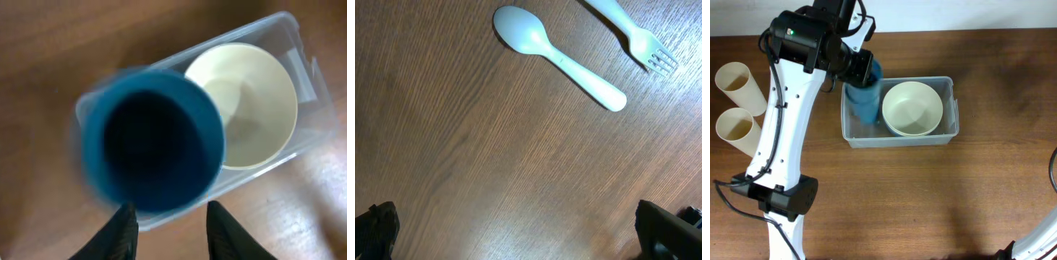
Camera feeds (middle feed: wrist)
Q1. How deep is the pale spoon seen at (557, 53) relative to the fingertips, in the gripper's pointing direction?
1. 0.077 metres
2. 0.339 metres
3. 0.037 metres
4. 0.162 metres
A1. 4

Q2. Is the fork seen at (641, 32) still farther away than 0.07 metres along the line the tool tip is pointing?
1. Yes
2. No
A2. 1

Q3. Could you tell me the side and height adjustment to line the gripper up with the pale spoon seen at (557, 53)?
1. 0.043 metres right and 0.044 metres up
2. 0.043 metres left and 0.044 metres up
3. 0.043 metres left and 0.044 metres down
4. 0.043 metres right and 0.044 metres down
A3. 1

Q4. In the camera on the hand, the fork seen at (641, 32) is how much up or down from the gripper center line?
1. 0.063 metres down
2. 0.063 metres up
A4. 2

